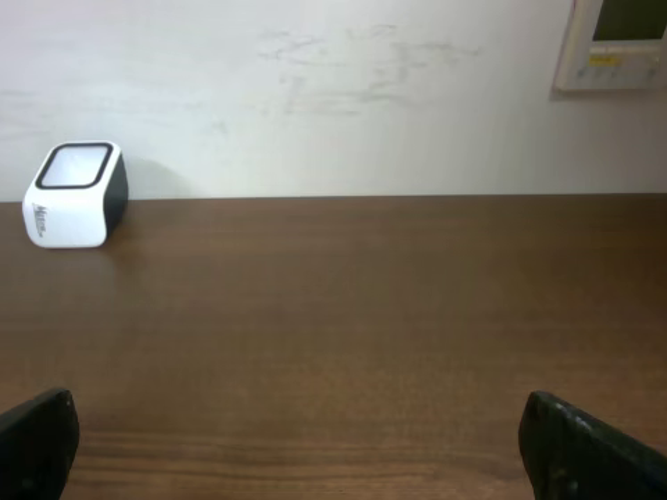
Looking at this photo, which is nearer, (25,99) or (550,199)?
(25,99)

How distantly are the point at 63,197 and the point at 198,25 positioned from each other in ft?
0.83

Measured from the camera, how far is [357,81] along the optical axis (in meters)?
0.56

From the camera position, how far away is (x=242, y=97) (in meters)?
0.56

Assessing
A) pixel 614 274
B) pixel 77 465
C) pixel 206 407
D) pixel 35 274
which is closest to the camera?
pixel 77 465

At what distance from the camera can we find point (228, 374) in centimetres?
33.2

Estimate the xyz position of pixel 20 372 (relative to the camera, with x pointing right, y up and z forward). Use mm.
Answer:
(-239, -94, 323)

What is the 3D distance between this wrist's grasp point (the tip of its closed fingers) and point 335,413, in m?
0.23

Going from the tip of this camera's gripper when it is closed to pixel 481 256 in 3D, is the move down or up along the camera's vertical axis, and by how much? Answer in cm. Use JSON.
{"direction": "up", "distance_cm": 2.8}

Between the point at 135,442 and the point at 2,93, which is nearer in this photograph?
the point at 135,442

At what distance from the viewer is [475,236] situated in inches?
21.34

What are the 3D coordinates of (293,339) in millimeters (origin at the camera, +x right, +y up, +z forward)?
(-33, -74, 370)

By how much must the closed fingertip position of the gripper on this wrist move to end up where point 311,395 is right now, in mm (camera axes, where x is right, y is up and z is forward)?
(-8, -68, 224)

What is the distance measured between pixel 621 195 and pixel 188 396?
646 millimetres

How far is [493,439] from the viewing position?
294mm

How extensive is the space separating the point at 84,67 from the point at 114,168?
5.37 inches

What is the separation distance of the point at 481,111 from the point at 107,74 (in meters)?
0.47

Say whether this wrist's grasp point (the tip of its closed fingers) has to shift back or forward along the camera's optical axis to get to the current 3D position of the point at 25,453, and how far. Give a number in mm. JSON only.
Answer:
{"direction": "back", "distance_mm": 21}

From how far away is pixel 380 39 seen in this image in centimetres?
54.2

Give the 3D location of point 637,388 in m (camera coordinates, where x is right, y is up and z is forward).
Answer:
(0.217, -0.099, 0.340)

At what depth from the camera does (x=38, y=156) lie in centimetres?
57.3

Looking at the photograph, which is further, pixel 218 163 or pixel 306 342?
pixel 218 163

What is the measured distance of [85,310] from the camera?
1.289 feet

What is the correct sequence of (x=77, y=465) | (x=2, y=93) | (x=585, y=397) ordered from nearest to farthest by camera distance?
(x=77, y=465) < (x=585, y=397) < (x=2, y=93)

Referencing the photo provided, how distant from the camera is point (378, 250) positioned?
50.5cm

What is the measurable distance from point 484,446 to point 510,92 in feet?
1.50

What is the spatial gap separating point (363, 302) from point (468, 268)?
0.426ft
